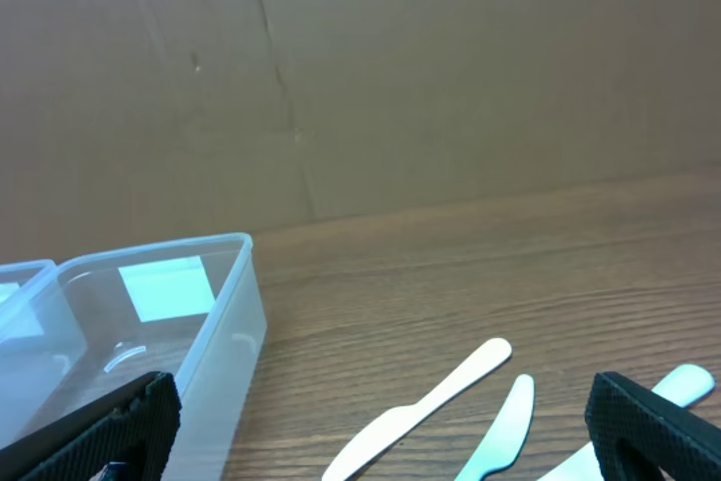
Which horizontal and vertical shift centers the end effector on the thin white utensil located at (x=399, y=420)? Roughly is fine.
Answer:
Jog 15 millimetres to the right and 173 millimetres down.
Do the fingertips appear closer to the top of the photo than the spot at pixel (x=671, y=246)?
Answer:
No.
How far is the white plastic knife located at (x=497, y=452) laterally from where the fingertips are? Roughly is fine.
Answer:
My estimate is 76 millimetres to the right.
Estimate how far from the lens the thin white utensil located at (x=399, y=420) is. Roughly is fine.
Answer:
It's 307 millimetres away.
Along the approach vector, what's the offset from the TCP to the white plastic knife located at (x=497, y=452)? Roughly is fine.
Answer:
Still 122 millimetres.
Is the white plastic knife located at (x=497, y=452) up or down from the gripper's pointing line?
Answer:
For pointing at the white plastic knife located at (x=497, y=452), the required vertical shift in the gripper frame is down.
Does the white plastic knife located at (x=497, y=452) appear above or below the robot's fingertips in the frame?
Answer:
In the frame, the white plastic knife located at (x=497, y=452) is below the robot's fingertips.
